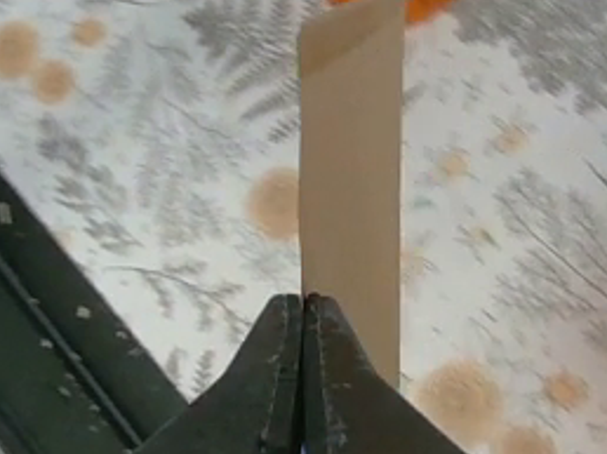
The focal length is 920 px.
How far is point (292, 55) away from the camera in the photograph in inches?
21.39

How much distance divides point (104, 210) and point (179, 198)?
4.9 centimetres

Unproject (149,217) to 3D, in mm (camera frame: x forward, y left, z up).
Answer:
(547, 91, 6)

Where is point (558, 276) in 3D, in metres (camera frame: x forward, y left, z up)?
(0.478, -0.132, -0.025)

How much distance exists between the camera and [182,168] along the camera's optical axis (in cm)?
54.7

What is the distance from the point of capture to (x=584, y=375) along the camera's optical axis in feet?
1.526

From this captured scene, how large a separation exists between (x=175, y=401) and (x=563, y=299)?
22.1cm

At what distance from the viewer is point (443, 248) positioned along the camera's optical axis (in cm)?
49.7

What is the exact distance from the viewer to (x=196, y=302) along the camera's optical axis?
1.735 ft

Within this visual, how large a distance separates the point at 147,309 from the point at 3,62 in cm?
19.6

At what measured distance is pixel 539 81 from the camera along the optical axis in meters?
0.500

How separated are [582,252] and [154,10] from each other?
0.972ft

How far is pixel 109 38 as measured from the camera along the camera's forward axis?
1.897ft

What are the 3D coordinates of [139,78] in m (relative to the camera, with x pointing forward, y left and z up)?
(0.567, 0.101, 0.091)

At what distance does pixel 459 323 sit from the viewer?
1.597 feet

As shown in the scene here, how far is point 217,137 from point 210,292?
92 mm

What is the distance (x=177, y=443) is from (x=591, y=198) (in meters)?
0.428

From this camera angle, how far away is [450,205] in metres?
0.500
